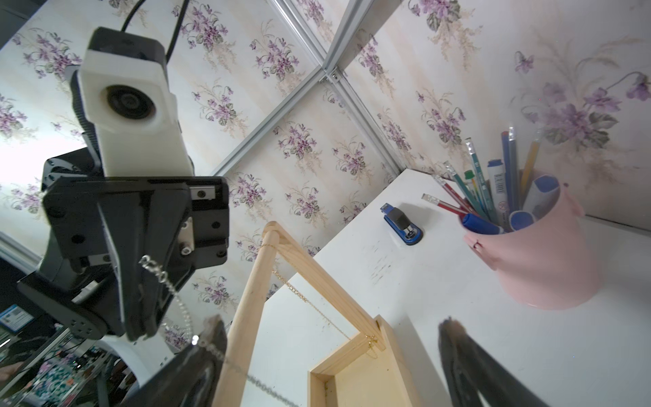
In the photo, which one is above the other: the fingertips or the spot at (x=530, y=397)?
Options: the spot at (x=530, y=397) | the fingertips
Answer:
the fingertips
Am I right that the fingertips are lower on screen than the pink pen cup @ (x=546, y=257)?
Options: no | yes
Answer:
yes
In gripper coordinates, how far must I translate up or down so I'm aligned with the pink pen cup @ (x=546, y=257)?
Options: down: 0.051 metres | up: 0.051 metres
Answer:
down: 0.051 metres
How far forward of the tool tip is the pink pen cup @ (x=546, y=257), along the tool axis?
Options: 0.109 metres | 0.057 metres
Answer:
0.109 metres
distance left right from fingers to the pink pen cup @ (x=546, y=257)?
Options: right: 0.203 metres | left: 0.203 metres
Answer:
right: 0.203 metres
